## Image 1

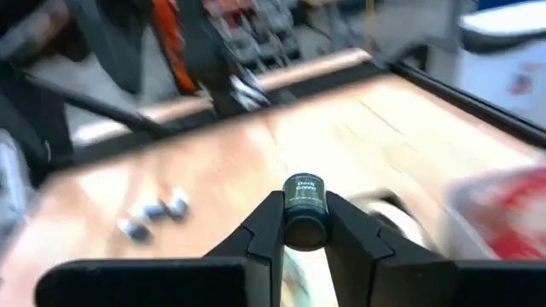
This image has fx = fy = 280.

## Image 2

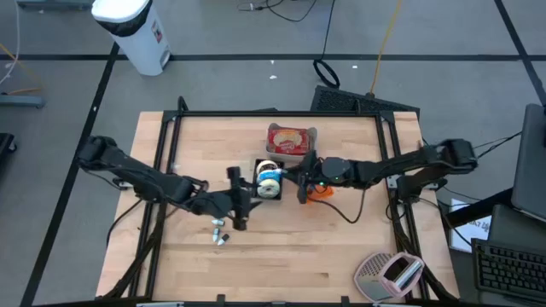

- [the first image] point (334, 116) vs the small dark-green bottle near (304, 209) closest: the small dark-green bottle near (304, 209)
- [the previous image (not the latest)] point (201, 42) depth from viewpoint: 45.8 cm
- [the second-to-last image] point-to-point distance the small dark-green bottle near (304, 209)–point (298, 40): 206.9 cm
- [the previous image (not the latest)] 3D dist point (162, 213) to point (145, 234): 3.6 cm
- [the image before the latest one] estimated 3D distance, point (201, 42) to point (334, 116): 25.8 cm
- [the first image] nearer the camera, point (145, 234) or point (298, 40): point (145, 234)
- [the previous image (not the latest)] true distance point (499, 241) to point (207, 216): 29.4 cm
